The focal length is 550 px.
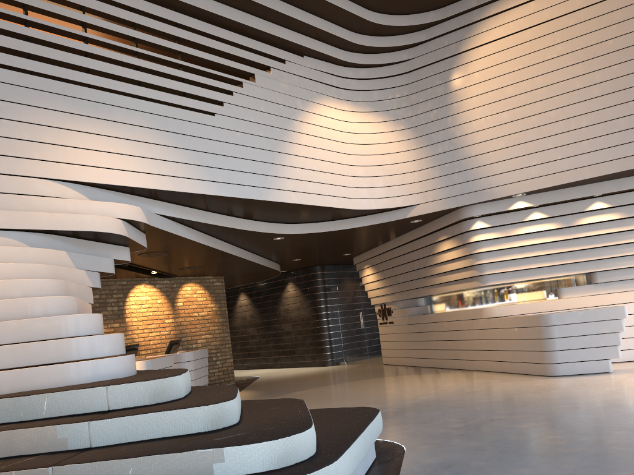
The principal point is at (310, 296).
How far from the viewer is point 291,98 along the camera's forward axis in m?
7.96

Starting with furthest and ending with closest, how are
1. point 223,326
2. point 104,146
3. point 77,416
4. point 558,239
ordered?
point 223,326 > point 558,239 > point 104,146 > point 77,416

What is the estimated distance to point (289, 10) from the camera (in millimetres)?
7525

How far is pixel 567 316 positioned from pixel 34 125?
7.07 m

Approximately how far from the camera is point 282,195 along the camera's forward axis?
7.59 metres

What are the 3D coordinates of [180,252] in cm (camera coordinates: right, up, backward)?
(-206, 70, -863)

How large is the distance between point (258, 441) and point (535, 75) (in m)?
7.23

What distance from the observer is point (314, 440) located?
127 inches

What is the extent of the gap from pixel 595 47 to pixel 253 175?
499 cm

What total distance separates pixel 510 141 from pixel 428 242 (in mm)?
2488

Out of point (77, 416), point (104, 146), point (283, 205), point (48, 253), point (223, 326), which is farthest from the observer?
point (223, 326)

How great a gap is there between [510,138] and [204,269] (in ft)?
20.7

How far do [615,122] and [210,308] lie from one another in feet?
28.4

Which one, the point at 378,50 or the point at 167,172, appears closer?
the point at 167,172

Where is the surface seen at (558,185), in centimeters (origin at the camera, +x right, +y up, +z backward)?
(354, 158, -781)

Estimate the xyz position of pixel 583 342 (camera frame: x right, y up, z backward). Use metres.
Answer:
(3.84, -0.65, -7.68)

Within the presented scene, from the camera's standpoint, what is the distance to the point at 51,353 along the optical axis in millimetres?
4014

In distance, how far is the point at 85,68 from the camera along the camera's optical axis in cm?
584

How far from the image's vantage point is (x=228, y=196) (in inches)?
273

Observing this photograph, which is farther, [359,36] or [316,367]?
[316,367]

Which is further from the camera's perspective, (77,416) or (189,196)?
(189,196)

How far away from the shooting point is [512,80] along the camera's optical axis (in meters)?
8.04

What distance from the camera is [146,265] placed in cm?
968
